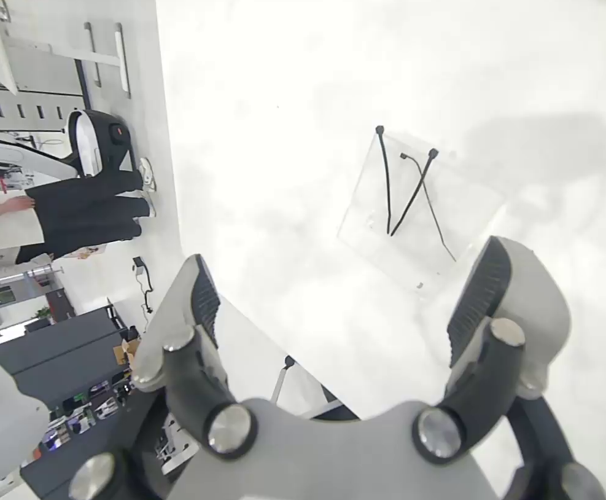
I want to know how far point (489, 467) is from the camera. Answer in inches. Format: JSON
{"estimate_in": 8.9}
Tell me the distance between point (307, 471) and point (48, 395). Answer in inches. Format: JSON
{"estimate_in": 218.4}
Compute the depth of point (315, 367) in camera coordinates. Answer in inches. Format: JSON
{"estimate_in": 14.3}
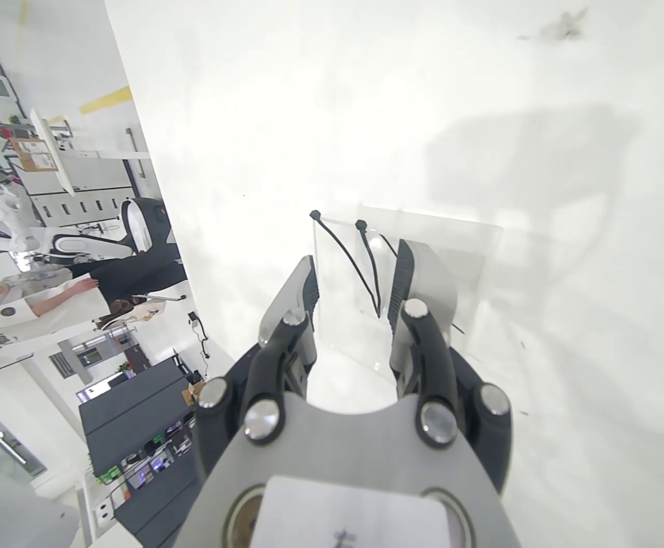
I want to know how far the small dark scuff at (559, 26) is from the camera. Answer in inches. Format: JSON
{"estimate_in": 3.3}
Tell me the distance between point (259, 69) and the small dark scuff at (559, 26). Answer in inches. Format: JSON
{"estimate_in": 7.4}
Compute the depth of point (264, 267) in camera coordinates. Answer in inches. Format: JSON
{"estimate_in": 10.3}
